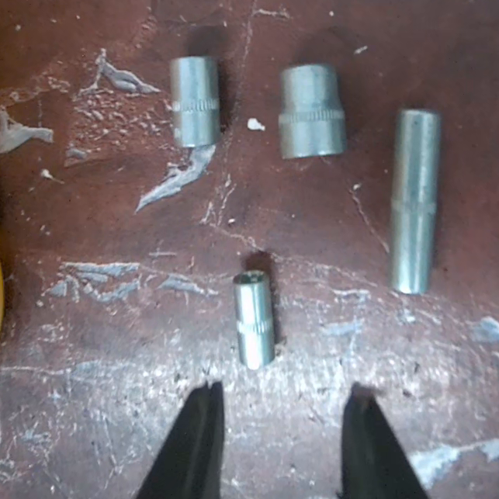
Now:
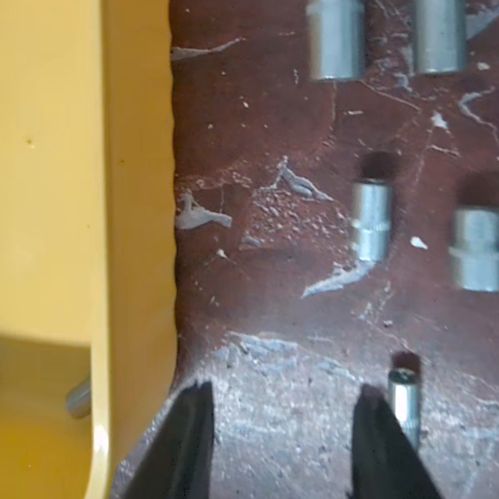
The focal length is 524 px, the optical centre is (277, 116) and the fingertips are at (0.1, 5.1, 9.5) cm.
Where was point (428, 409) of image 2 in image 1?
[284, 311]
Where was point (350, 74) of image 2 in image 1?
out of view
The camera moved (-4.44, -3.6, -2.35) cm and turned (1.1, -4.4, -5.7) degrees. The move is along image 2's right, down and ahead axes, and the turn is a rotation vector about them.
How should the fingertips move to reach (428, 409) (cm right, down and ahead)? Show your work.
In image 1: (284, 311)
Lens distortion: small
Without the rotation = (284, 311) rotated by (-1.1, 4.4, 5.7) degrees = (304, 325)
Parallax in x = 304 - 428 = -124 px
Pixels from centre = 304 - 277 = 27 px
Depth = (focal length * move right - pixels from centre * move ahead) / parallax = (524 * (-4.44) - 27 * (-2.35)) / (-124) = (-2326.56 - (-63.45)) / (-124) = -2263.11 / (-124) = 18.3 cm
Right of the camera: about 5.3 cm
Down from the camera: about 9.6 cm
Offset = (right, down, depth) - fingertips = (5.3, 9.6, 18.3) - (0.1, 5.1, 9.5) = (5.2, 4.5, 8.8) cm
Between the fingers? no
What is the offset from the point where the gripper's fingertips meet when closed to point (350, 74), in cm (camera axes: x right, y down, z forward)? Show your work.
In image 1: out of view, so can't triangulate
Depth by eye: about 17.3 cm
Right of the camera = (x - centre x) * depth / focal length = (350 - 277) * 17.3 / 524 = 2.4 cm
Down from the camera = (y - centre y) * depth / focal length = (74 - 116) * 17.3 / 524 = -1.4 cm
Offset = (right, down, depth) - fingertips = (2.4, -1.4, 17.3) - (0.1, 5.1, 9.5) = (2.3, -6.5, 7.8) cm
Between the fingers? no
